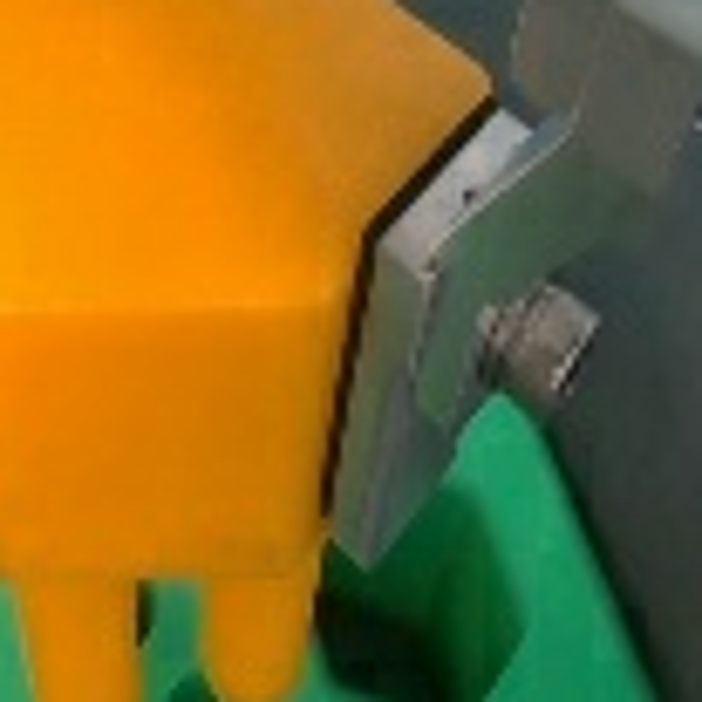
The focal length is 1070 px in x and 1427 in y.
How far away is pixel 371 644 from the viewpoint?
0.286 m

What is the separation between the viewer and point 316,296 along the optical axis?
4.03 inches

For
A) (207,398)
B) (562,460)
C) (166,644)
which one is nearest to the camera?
(207,398)

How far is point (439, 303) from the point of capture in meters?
0.105

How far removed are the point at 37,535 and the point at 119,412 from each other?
1.9 centimetres

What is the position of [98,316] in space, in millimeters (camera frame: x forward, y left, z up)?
(99, 24, 3)

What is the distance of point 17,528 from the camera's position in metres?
0.116

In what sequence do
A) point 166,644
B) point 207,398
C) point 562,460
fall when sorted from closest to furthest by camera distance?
point 207,398, point 166,644, point 562,460

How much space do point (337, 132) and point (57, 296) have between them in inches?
1.26

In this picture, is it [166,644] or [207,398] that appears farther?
[166,644]

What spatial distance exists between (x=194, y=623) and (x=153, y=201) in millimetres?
132

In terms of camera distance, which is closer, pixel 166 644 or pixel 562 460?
pixel 166 644

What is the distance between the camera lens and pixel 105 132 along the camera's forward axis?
10.9cm

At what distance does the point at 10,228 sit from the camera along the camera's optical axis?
0.101m

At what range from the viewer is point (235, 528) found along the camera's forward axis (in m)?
0.122

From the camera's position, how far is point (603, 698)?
23.9 centimetres

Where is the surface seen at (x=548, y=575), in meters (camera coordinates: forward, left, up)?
(0.251, -0.044, -0.039)

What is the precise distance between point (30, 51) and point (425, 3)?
28.6 cm

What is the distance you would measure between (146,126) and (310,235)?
0.020 metres

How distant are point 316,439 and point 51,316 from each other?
0.103 feet

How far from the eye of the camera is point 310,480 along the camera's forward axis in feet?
0.389

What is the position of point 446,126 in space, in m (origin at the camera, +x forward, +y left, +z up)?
(0.115, -0.009, 0.017)
